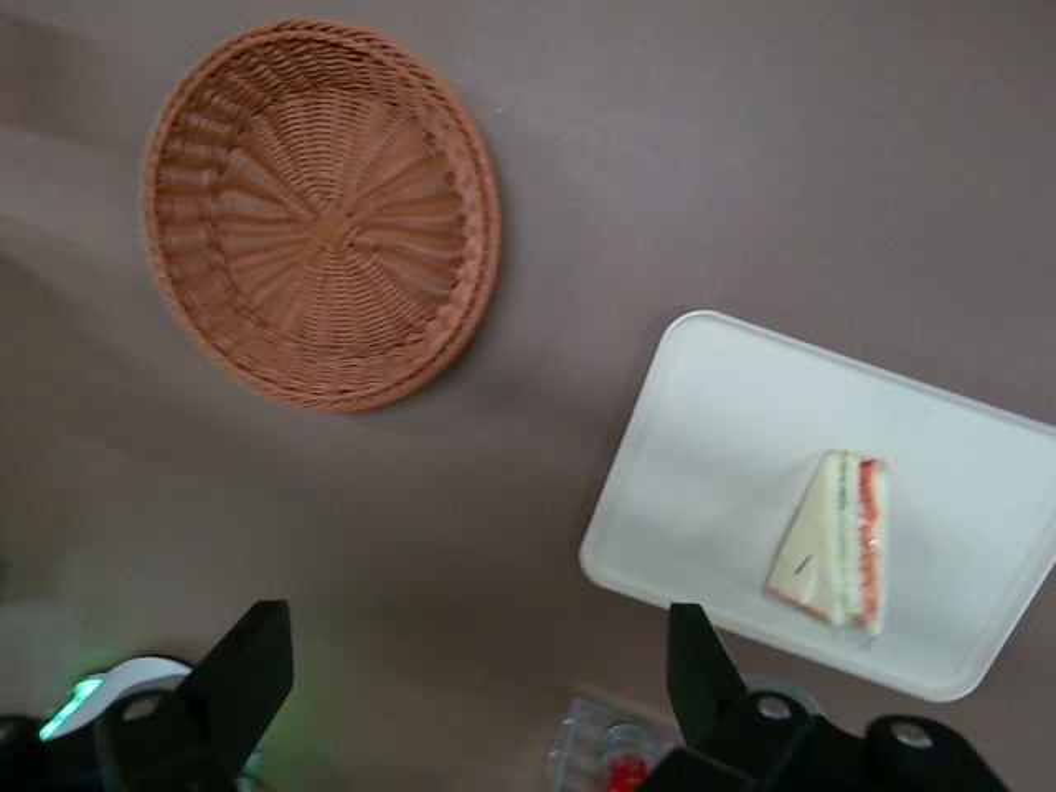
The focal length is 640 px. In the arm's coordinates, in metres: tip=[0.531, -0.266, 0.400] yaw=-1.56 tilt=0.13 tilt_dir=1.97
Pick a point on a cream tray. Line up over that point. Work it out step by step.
Cream tray: at (708, 431)
Spot straight below the gripper: (571, 366)
Gap right in the picture ≈ 0.117 m
Gap up in the picture ≈ -0.056 m
Picture right, in the arm's axes = (cos(yaw), sin(yaw)) = (cos(-1.56), sin(-1.56)) = (0.011, -1.000)
Picture up, in the arm's axes = (-sin(yaw), cos(yaw)) = (1.000, 0.011)
Move = gap right * picture right + gap up * picture up = 0.117 * (0.011, -1.000) + (-0.056) * (1.000, 0.011) = (-0.055, -0.118) m
Goal = tip + move = (0.531, -0.266) + (-0.055, -0.118) = (0.476, -0.384) m
Length of the move = sqrt((-0.055)^2 + (-0.118)^2) = 0.130 m
Lined up before moving (within 0.02 m)? 0.130 >= 0.02, so no
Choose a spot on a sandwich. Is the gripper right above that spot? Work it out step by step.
Sandwich: at (832, 545)
Spot straight below the gripper: (571, 366)
Gap right in the picture ≈ 0.208 m
Gap up in the picture ≈ -0.132 m
Picture right, in the arm's axes = (cos(yaw), sin(yaw)) = (cos(-1.56), sin(-1.56)) = (0.011, -1.000)
Picture up, in the arm's axes = (-sin(yaw), cos(yaw)) = (1.000, 0.011)
Move = gap right * picture right + gap up * picture up = 0.208 * (0.011, -1.000) + (-0.132) * (1.000, 0.011) = (-0.130, -0.209) m
Goal = tip + move = (0.531, -0.266) + (-0.130, -0.209) = (0.401, -0.475) m
Length of the move = sqrt((-0.130)^2 + (-0.209)^2) = 0.246 m
Lined up (within 0.02 m)? 0.246 >= 0.02, so no
